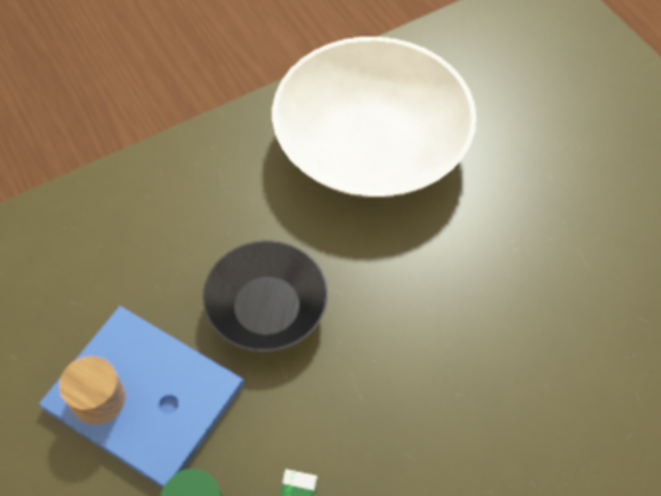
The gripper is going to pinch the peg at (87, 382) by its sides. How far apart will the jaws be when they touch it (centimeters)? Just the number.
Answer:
3
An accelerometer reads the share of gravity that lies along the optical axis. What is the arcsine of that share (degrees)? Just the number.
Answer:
59
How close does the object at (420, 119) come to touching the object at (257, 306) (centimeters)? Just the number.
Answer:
5
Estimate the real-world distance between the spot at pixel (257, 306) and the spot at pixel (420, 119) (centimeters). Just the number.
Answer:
20
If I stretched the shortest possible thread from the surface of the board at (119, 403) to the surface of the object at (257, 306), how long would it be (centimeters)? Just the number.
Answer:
2
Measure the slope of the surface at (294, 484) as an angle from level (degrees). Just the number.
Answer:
0
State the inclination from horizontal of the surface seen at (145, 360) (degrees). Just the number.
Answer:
0
